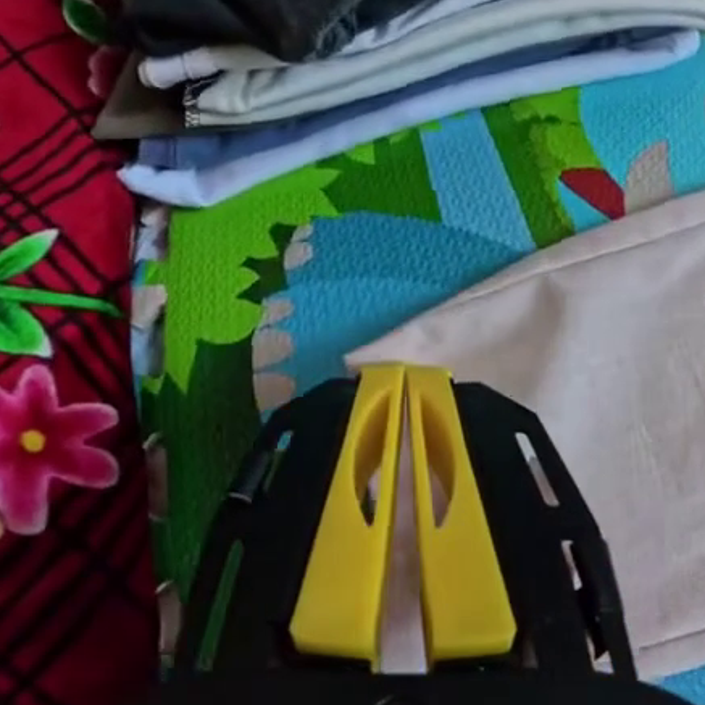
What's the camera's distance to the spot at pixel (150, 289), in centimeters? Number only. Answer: 32.9
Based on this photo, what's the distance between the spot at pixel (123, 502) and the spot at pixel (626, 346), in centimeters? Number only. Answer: 29.4
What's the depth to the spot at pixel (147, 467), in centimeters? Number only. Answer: 27.9
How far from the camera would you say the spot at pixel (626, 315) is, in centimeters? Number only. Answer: 22.7
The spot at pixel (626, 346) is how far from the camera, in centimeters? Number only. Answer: 22.4
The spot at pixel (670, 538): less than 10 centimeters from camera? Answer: No
